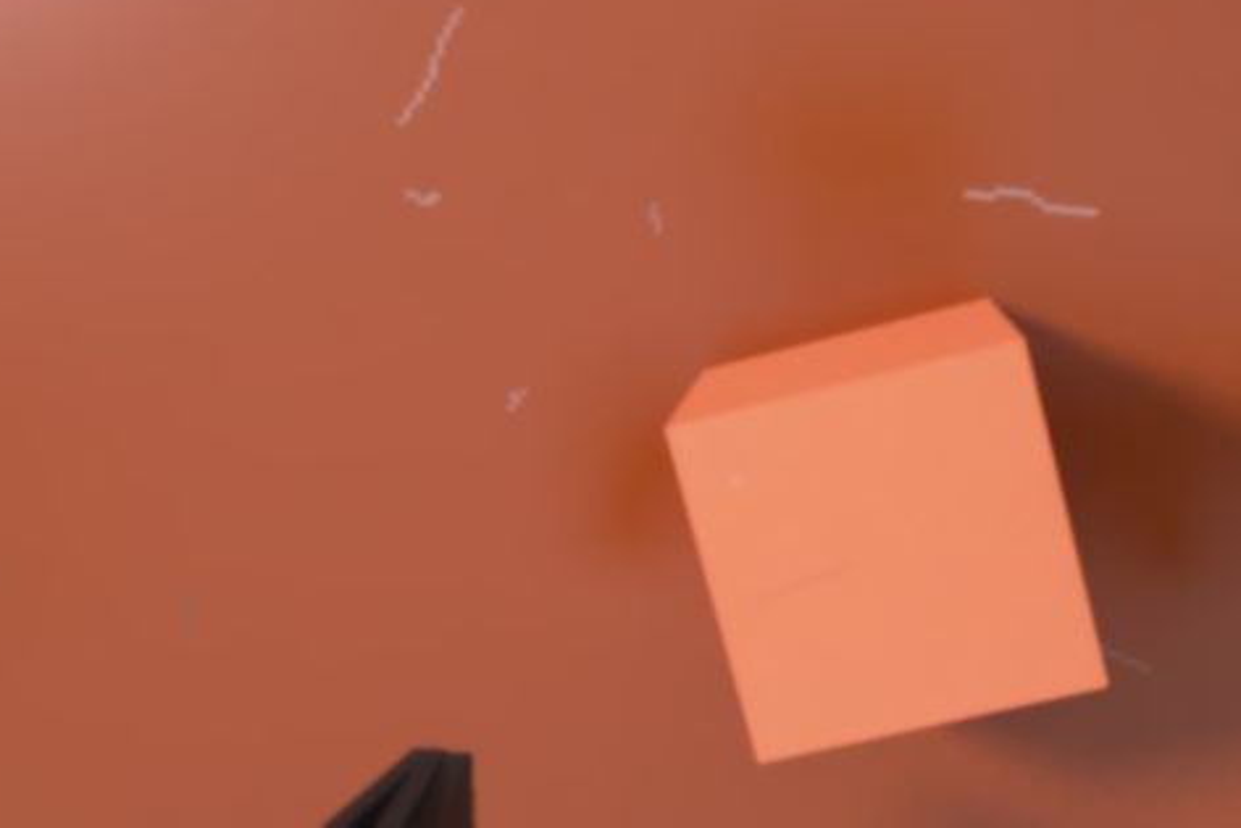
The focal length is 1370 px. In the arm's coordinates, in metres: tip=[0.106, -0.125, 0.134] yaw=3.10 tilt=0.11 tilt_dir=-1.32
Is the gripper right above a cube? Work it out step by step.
Cube: at (884, 532)
Going straight down, the gripper lands at: (901, 645)
Error right in the picture ~ -0.003 m
Error up in the picture ~ 0.023 m
Picture right, in the arm's axes = (cos(yaw), sin(yaw)) = (cos(3.10), sin(3.10)) = (-0.999, 0.042)
Picture up, in the arm's axes = (-sin(yaw), cos(yaw)) = (-0.042, -0.999)
Move = error right * picture right + error up * picture up = -0.003 * (-0.999, 0.042) + 0.023 * (-0.042, -0.999) = (0.002, -0.023) m
Goal = tip + move = (0.106, -0.125) + (0.002, -0.023) = (0.108, -0.148) m
Distance to move = sqrt(0.002**2 + (-0.023)**2) = 0.023 m
Lined up (within 0.02 m)? 0.023 >= 0.02, so no
